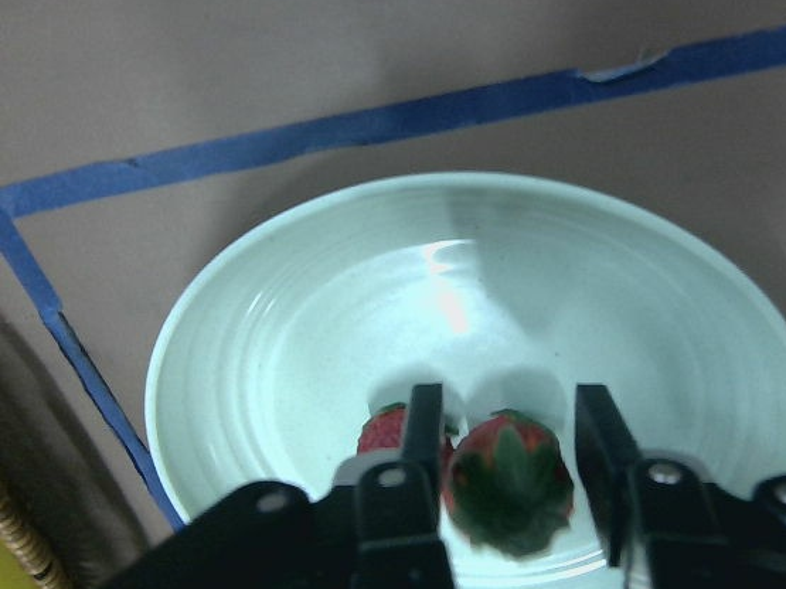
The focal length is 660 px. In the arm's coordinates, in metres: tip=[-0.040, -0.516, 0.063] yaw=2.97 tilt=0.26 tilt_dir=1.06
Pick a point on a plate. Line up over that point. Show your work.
Plate: at (514, 289)
Going straight down, the gripper lands at: (517, 337)
Offset right in the image ≈ -0.001 m
Offset up in the image ≈ 0.017 m
Image right, in the arm's axes = (cos(yaw), sin(yaw)) = (cos(2.97), sin(2.97)) = (-0.985, 0.171)
Image up, in the arm's axes = (-sin(yaw), cos(yaw)) = (-0.171, -0.985)
Move = offset right × image right + offset up × image up = -0.001 × (-0.985, 0.171) + 0.017 × (-0.171, -0.985) = (-0.002, -0.017) m
Target = tip + move = (-0.040, -0.516) + (-0.002, -0.017) = (-0.042, -0.533) m
Distance to move = √((-0.002)² + (-0.017)²) = 0.017 m
Lined up before moving (within 0.02 m)? 0.017 < 0.02, so yes
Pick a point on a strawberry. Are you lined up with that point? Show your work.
Strawberry: at (507, 484)
Going straight down, the gripper lands at: (517, 337)
Offset right in the image ≈ -0.001 m
Offset up in the image ≈ -0.025 m
Image right, in the arm's axes = (cos(yaw), sin(yaw)) = (cos(2.97), sin(2.97)) = (-0.985, 0.171)
Image up, in the arm's axes = (-sin(yaw), cos(yaw)) = (-0.171, -0.985)
Move = offset right × image right + offset up × image up = -0.001 × (-0.985, 0.171) + (-0.025) × (-0.171, -0.985) = (0.005, 0.024) m
Target = tip + move = (-0.040, -0.516) + (0.005, 0.024) = (-0.035, -0.492) m
Distance to move = √(0.005² + 0.024²) = 0.025 m
Lined up (within 0.02 m)? 0.025 ≥ 0.02, so no
